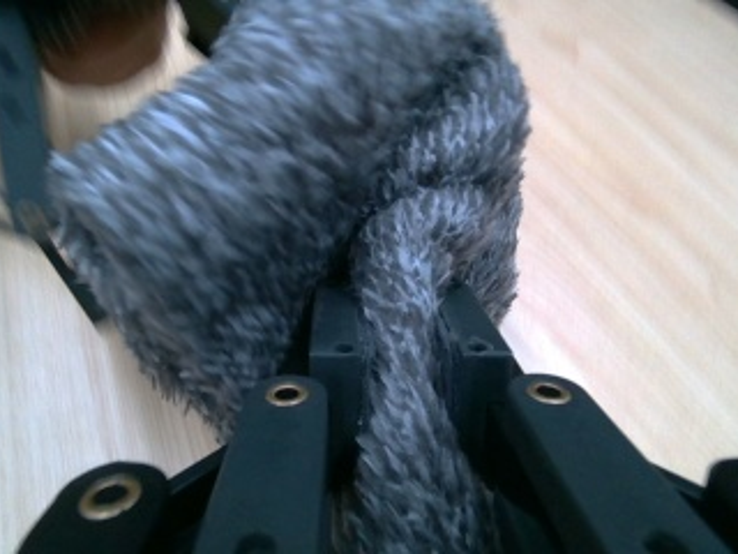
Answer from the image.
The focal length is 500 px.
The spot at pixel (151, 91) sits 27.2 centimetres from the camera.
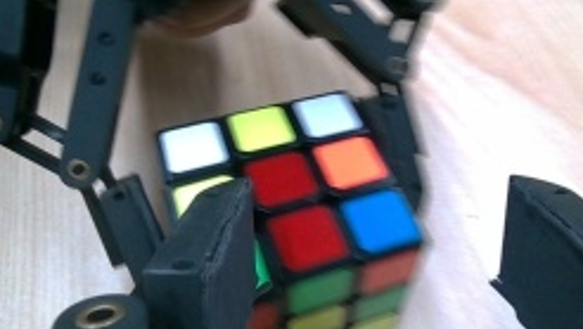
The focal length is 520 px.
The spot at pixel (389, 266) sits 12.3 centimetres from the camera.
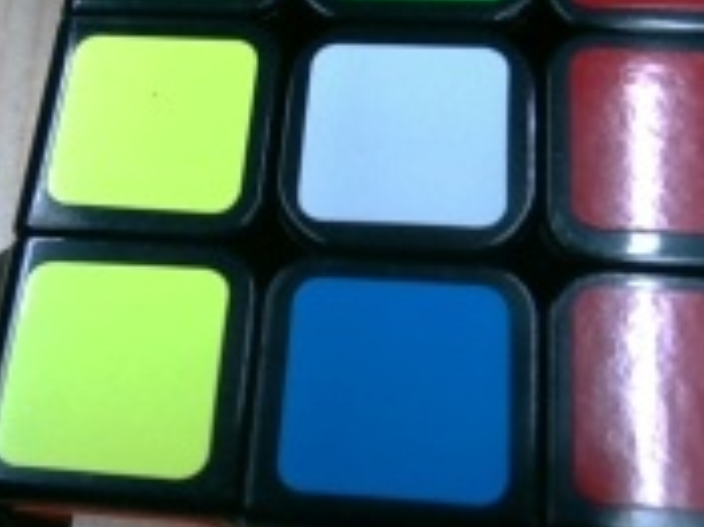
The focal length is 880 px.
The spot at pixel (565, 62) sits 6.4 centimetres from the camera.
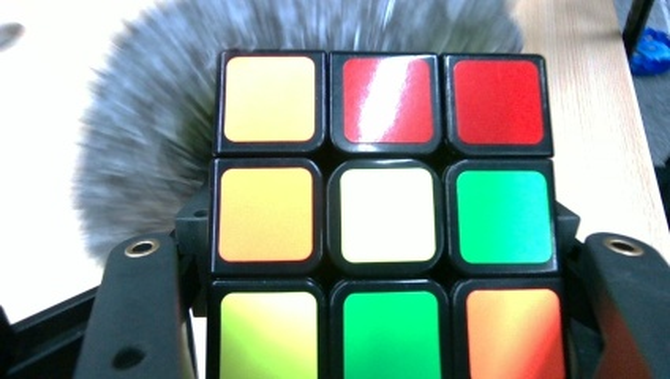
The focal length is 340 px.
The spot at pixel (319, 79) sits 7.3 centimetres from the camera.
